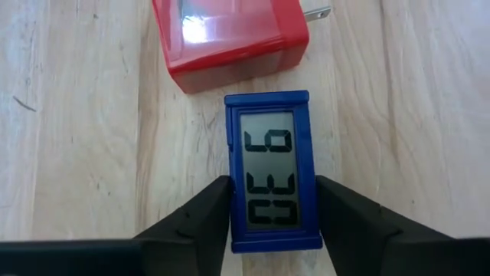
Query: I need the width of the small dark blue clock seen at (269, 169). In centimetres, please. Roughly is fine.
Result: approx. 3 cm
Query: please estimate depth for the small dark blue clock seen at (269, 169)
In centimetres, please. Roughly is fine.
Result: approx. 10 cm
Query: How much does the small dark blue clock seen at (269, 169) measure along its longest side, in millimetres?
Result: approx. 61 mm
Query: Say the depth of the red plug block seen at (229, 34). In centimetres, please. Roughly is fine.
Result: approx. 10 cm
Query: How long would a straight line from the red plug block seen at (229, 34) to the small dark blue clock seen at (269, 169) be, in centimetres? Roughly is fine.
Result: approx. 6 cm
